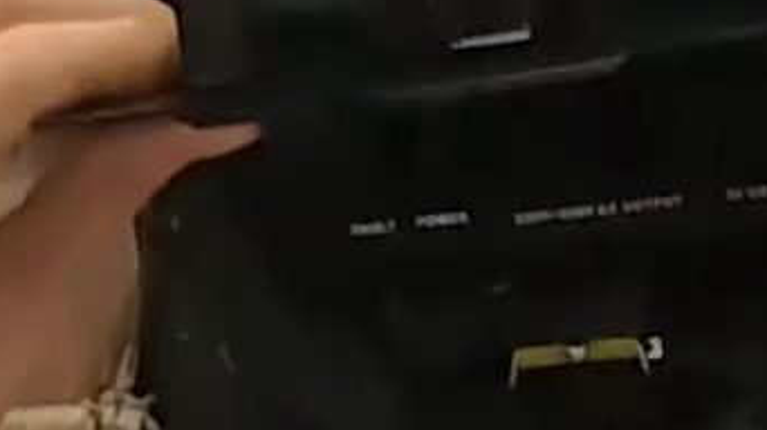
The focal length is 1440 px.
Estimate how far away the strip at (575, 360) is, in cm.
31.2
